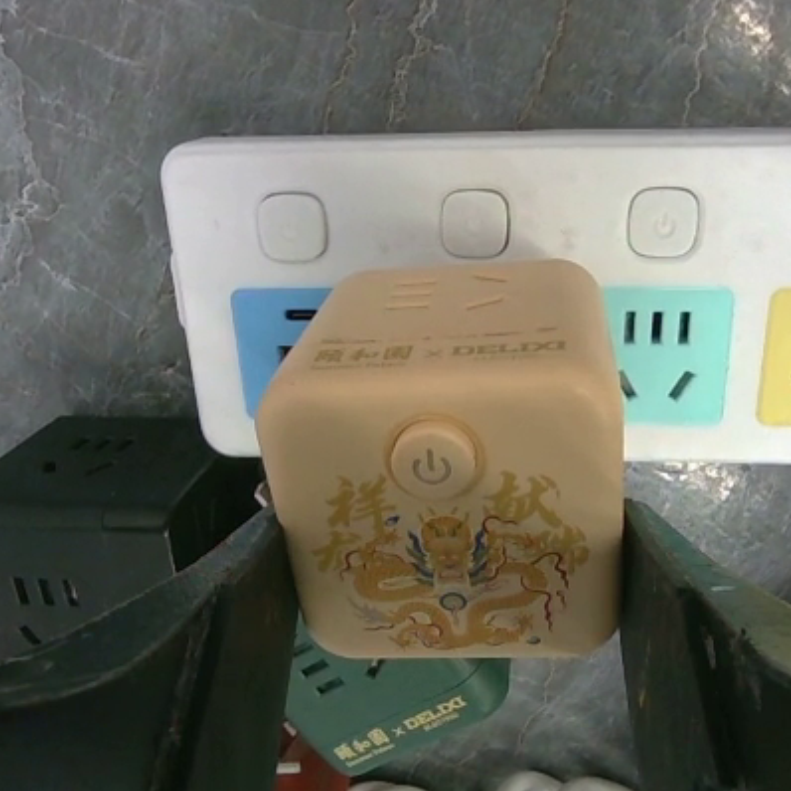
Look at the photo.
the depth move for the beige cube plug to reach the white power strip, relative to the camera, is farther
The way the beige cube plug must go, vertically in the frame, to land at the white power strip is up.
The beige cube plug sits, compared with the white power strip, to the left in the photo.
